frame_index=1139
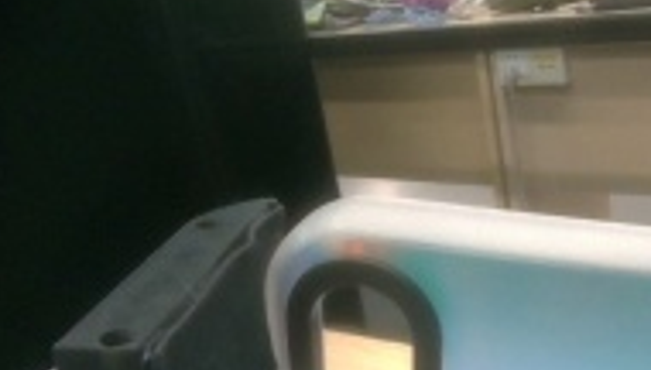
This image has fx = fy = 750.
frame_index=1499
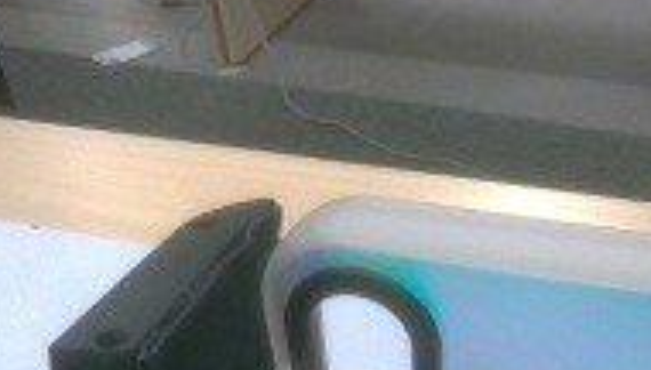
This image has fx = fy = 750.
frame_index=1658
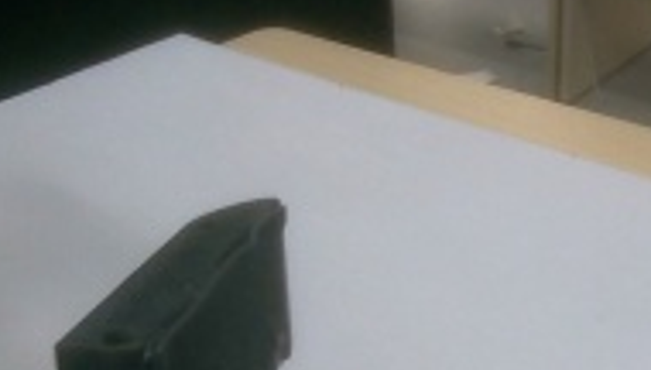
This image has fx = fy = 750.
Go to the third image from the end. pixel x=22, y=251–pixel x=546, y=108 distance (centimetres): 110
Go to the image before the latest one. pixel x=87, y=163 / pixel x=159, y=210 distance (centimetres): 6
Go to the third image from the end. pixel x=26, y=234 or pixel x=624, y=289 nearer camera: pixel x=624, y=289
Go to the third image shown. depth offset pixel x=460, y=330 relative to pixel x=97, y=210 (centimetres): -13
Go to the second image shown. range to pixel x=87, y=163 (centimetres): 42
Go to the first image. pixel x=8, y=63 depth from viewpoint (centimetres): 141
